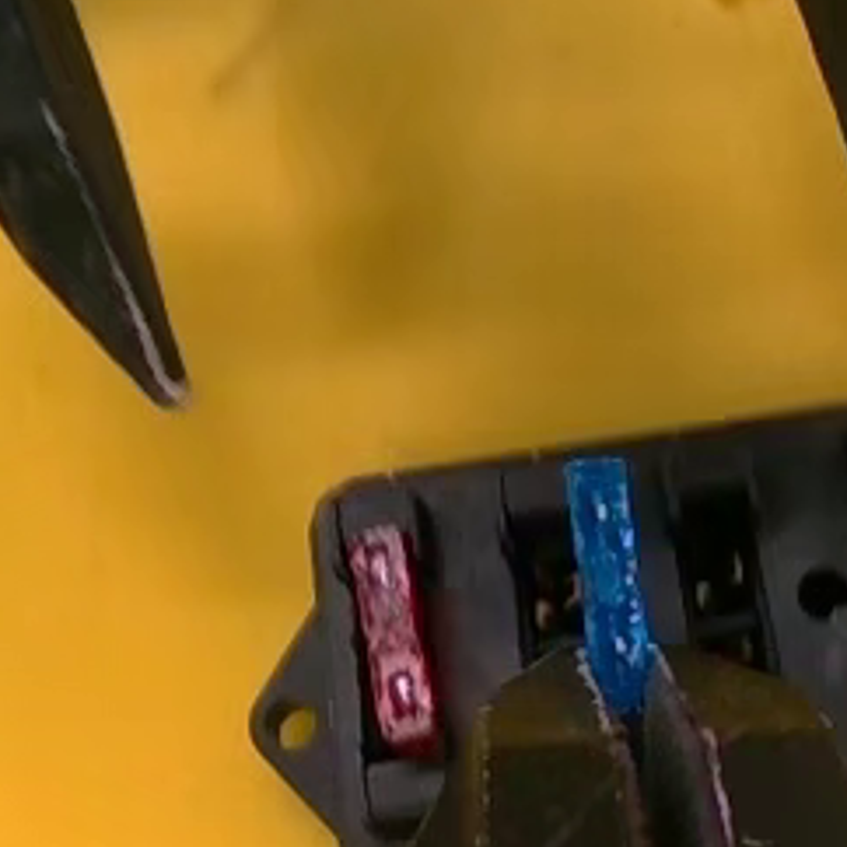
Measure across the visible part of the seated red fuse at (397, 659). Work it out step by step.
Physical size: about 2.0 cm
Edge pixels: (376, 527), (413, 759)
Apparent size = sqrt((413 - 376)^2 + (759 - 527)^2) = 235 px
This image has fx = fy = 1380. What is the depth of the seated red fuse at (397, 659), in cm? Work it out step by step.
Distance from the camera = focal length * physical size / apparent size = 1380 * 2.0 / 235 = 11.7 cm
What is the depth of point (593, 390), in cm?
15.6
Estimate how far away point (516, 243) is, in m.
0.163
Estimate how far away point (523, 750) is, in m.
0.077
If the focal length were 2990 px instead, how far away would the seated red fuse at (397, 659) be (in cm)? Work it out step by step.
Distance from the camera = focal length * physical size / apparent size = 2990 * 2.0 / 235 = 25.4 cm
